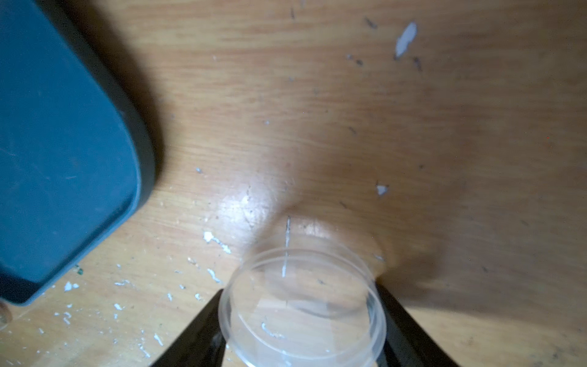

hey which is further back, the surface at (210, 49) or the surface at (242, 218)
The surface at (242, 218).
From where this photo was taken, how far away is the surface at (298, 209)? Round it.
9 cm.
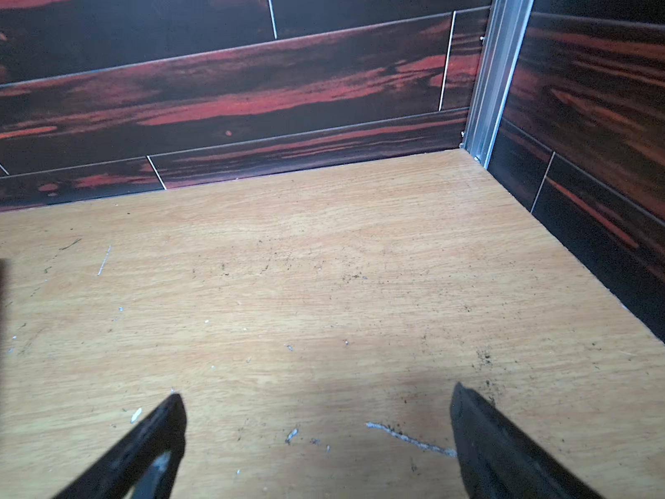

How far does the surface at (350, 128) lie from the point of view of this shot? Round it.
44 cm.
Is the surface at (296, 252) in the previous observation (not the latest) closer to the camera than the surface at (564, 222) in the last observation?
Yes.
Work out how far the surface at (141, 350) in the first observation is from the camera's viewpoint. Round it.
17 cm.
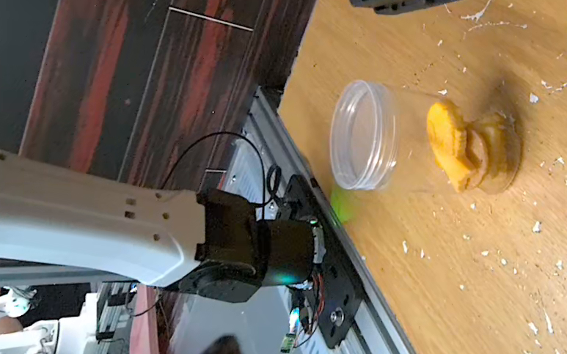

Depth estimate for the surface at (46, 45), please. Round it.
71 cm.
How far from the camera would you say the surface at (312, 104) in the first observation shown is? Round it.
7 cm.
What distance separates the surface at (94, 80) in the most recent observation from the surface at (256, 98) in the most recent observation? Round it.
21 cm.
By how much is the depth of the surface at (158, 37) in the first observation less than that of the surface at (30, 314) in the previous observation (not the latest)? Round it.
18 cm.
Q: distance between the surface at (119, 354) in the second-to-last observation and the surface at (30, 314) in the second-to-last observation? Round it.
13 cm.
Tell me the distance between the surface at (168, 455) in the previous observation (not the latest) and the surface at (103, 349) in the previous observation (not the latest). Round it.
20 cm.
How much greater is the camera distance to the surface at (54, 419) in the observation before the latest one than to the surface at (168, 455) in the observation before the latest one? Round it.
10 cm.
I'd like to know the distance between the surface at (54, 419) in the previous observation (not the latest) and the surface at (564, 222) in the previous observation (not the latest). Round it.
50 cm.
